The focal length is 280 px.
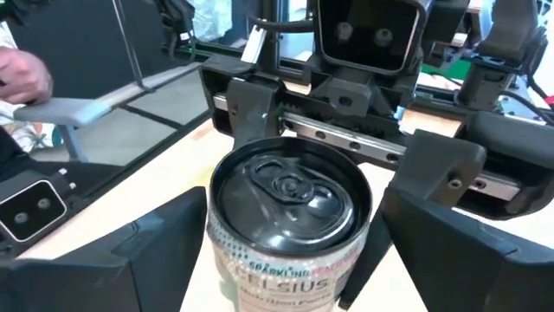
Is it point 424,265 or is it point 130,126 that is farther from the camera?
point 130,126

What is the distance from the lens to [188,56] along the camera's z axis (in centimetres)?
58.6

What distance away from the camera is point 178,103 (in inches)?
75.69

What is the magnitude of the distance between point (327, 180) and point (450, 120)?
1.445 ft

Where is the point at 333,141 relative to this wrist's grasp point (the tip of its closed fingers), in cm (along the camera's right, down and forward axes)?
(2.1, -2.7, 4.5)

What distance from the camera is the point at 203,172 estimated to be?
34.0 centimetres

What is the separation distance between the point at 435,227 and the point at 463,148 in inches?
1.87

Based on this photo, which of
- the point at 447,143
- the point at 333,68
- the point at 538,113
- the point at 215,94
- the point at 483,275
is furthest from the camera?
the point at 538,113

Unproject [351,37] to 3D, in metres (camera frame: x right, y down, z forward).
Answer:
(0.035, -0.055, 0.129)

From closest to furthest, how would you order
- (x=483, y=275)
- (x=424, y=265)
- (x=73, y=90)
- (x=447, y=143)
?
(x=483, y=275)
(x=424, y=265)
(x=447, y=143)
(x=73, y=90)

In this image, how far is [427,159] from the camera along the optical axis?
113mm

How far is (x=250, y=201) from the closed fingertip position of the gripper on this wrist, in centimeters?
2.4

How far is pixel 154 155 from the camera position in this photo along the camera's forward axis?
1.181 feet

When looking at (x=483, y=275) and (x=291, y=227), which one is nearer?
(x=483, y=275)

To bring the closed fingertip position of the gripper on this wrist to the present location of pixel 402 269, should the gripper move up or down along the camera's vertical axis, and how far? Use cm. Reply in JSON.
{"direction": "down", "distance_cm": 8.0}

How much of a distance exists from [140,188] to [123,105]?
1.836 meters

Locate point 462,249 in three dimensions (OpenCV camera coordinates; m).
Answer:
(0.046, 0.023, 0.068)

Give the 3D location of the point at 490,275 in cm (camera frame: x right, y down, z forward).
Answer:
(4.7, 2.6, 6.1)

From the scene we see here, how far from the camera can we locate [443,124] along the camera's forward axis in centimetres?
44.1

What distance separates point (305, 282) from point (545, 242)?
0.315 meters

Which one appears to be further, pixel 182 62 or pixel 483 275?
pixel 182 62

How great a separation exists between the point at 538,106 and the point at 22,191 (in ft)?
2.206

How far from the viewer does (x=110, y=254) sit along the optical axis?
0.059 metres

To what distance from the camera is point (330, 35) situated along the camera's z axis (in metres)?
0.132

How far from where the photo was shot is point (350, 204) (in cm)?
9.7

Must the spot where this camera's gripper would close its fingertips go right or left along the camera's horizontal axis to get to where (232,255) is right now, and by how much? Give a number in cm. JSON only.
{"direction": "left", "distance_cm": 2.3}

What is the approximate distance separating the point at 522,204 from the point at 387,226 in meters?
0.067
